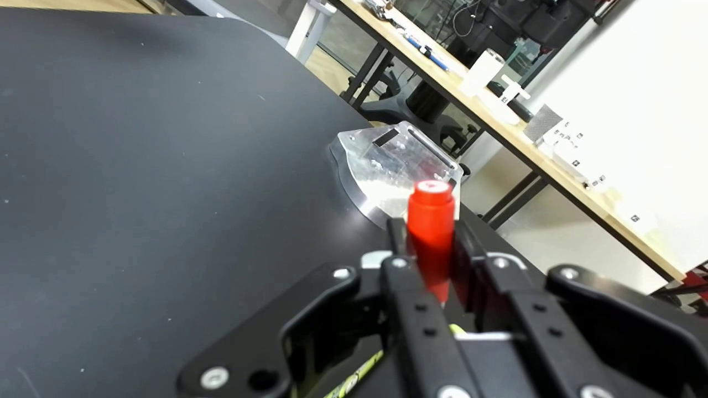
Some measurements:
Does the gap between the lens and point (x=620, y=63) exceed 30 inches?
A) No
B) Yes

B) Yes

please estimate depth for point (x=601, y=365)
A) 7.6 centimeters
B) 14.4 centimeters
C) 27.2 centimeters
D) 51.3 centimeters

A) 7.6 centimeters

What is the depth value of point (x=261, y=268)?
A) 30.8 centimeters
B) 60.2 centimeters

A) 30.8 centimeters

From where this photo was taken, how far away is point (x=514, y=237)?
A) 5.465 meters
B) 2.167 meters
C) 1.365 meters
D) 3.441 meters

B) 2.167 meters

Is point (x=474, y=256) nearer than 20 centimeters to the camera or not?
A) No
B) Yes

B) Yes

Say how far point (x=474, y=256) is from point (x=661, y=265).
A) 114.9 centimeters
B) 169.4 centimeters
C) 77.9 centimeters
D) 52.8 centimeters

B) 169.4 centimeters

